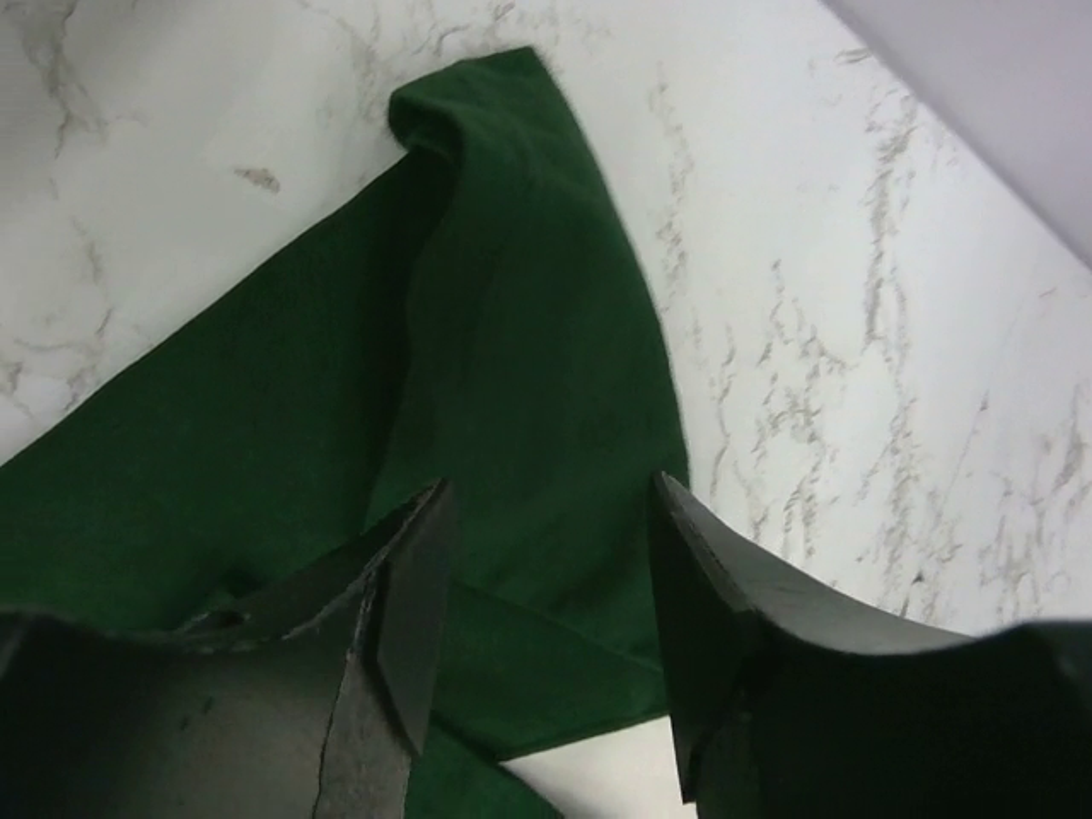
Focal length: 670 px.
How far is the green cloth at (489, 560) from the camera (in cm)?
21.4
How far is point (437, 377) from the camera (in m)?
0.199
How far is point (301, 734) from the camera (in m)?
0.061
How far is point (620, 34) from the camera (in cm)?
22.3
